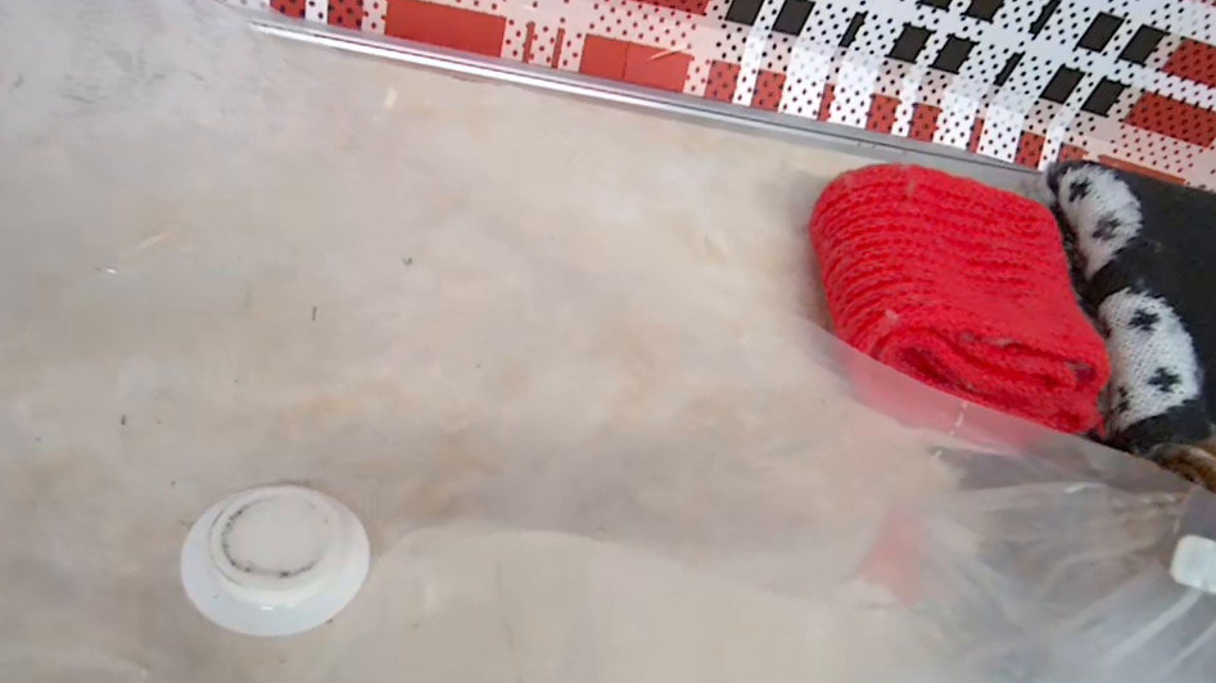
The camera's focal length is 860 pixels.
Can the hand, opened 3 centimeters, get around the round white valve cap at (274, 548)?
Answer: no
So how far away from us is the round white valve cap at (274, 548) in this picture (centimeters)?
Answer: 27 centimeters
